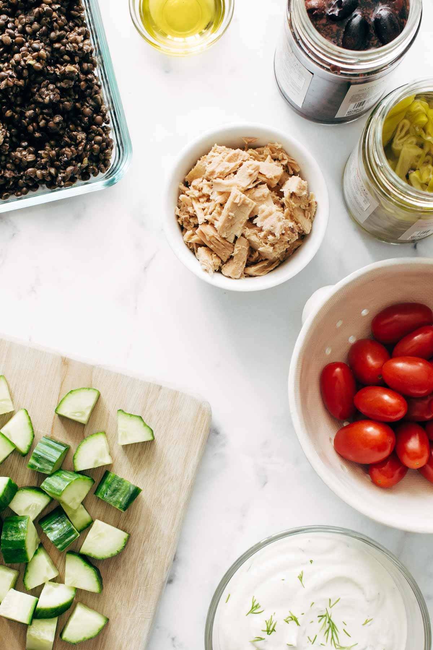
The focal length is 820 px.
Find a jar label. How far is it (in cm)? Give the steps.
Location: (291, 73)
Endpoints: (280, 41), (302, 104)
Size in the image = √((302 - 280)² + (104 - 41)²) = 67 px
Real size ≈ 4.3 cm
Distance = focal length × real size / size in the image = 820 × 4.3 / 67 = 52.6 cm
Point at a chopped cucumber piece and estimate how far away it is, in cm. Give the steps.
Location: (68, 487)
Endpoints: (42, 484), (89, 489)
Size in the image = √((89 - 42)² + (489 - 484)²) = 47 px
Real size ≈ 3.1 cm
Distance = focal length × real size / size in the image = 820 × 3.1 / 47 = 54.1 cm
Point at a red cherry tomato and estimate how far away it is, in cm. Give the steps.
Location: (364, 441)
Endpoints: (333, 442), (394, 440)
Size in the image = √((394 - 333)² + (442 - 440)²) = 61 px
Real size ≈ 3.8 cm
Distance = focal length × real size / size in the image = 820 × 3.8 / 61 = 51.1 cm
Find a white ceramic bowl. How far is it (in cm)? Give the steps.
Location: (235, 141)
Endpoints: (213, 129), (284, 281)
Size in the image = √((284 - 213)² + (281 - 129)²) = 168 px
Real size ≈ 10.8 cm
Distance = focal length × real size / size in the image = 820 × 10.8 / 168 = 52.7 cm
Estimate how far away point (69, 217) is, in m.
0.588
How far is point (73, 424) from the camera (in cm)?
56.9
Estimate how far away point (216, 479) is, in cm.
57.9
